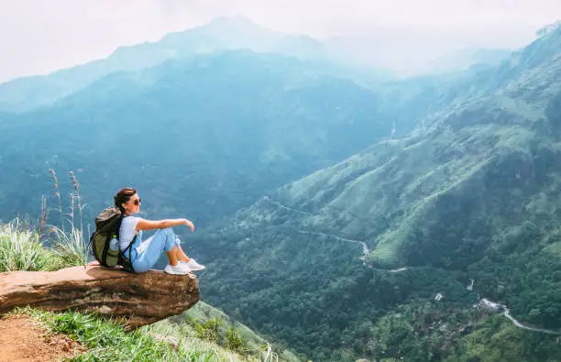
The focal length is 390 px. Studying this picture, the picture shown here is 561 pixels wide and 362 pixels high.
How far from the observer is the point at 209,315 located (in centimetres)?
5738

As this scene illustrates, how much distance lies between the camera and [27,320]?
7.22 meters

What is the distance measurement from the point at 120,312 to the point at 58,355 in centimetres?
290

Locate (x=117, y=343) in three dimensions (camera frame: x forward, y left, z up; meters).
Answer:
(7.01, 2.92, -2.91)

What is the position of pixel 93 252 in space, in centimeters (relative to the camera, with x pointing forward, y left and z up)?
(906, 433, -166)

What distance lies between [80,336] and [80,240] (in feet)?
16.6

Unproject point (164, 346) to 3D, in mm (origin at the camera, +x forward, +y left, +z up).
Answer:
(7676, 2280, -3263)

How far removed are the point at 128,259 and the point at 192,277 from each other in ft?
5.65

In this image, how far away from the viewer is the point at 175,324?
1691 centimetres

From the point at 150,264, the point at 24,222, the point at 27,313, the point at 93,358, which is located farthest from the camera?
the point at 24,222

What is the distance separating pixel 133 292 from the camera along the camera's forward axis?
9352 millimetres

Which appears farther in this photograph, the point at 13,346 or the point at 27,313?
the point at 27,313

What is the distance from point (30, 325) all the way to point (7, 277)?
232cm

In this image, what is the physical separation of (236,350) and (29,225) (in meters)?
8.44

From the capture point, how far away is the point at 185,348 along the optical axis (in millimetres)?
8188

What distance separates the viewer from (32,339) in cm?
652

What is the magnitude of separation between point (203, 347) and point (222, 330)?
24779 mm

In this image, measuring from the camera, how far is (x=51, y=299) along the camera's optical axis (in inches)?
328

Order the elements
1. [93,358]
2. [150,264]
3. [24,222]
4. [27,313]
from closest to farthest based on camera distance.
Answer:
[93,358]
[27,313]
[150,264]
[24,222]

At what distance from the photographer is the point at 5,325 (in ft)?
23.0

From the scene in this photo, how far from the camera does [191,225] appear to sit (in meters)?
9.33

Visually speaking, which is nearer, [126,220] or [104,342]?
[104,342]

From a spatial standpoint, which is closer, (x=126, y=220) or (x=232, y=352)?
(x=126, y=220)
